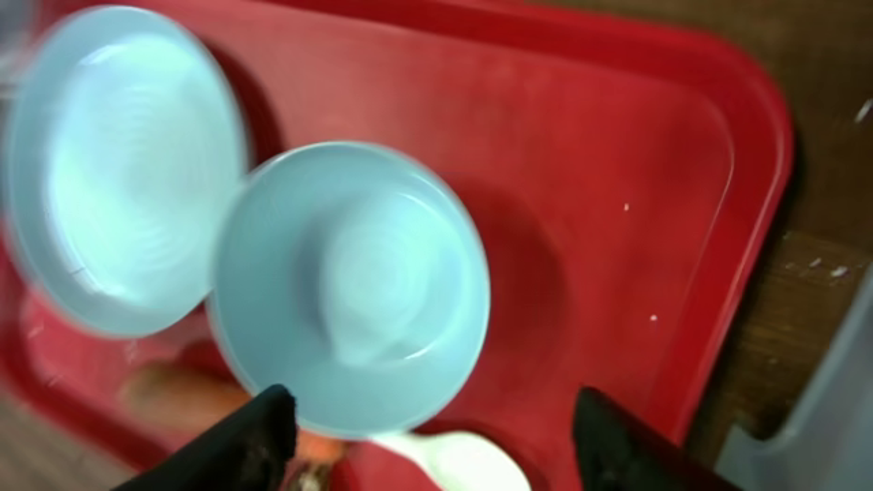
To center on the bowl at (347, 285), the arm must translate left.
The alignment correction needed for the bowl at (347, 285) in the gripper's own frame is 1.7 in left and 1.6 in down.
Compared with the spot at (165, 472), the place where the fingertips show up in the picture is higher.
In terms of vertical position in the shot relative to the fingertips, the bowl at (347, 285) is further up.
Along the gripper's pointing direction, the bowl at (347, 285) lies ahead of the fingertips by 4.8 in.
